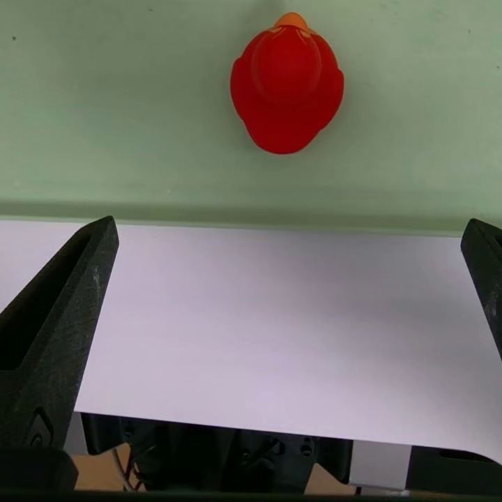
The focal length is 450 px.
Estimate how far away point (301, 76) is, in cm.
16.2
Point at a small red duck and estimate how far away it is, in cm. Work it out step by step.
Location: (287, 79)
Edge pixels: (245, 127), (328, 44)
Apparent span = √((328 - 245)² + (127 - 44)²) = 117 px
Real span ≈ 4.6 cm
Distance = focal length · real span / apparent span = 450 · 4.6 / 117 = 17.7 cm
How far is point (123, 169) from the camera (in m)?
0.228
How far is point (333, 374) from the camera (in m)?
0.261
